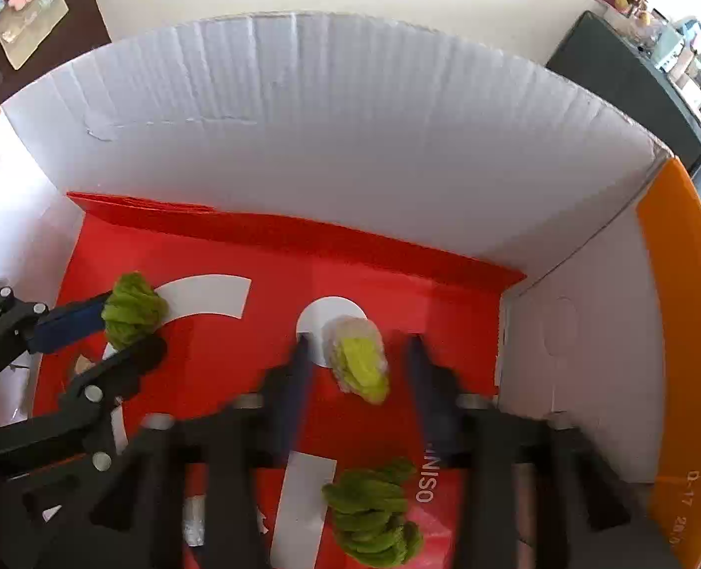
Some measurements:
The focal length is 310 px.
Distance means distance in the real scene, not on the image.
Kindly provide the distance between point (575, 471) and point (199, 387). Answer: 5.4 inches
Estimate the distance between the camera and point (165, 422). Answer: 2.6 inches
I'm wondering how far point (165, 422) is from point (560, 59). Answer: 48.7 inches
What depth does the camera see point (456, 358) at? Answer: 5.2 inches
